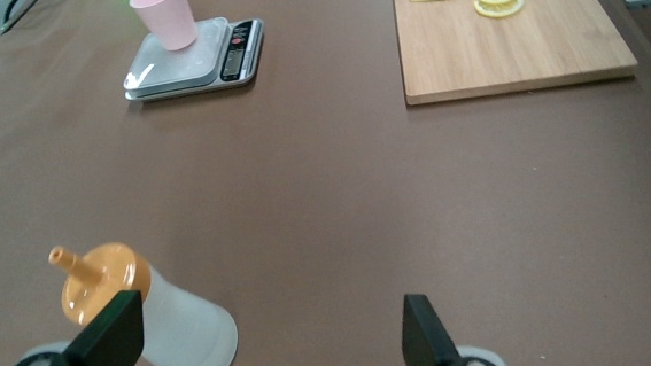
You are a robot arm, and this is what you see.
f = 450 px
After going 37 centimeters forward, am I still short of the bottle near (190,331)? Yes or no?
No.
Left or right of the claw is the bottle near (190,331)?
Left.
